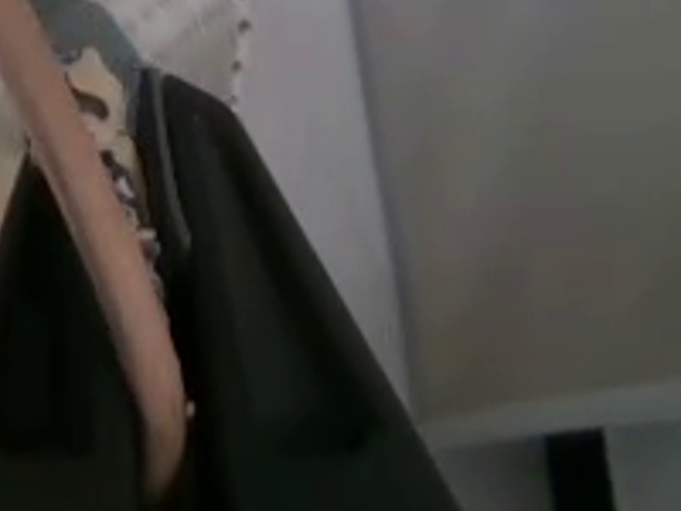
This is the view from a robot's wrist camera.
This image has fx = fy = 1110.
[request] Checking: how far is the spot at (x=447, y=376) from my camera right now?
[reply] 1450 mm from the camera.
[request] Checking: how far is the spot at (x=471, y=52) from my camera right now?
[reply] 1454 mm from the camera.
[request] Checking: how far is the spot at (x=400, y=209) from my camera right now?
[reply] 1523 mm from the camera.
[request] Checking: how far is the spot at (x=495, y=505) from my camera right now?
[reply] 1469 mm from the camera.
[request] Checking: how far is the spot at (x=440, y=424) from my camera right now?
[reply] 1436 mm from the camera.
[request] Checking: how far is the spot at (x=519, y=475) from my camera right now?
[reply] 1501 mm from the camera.
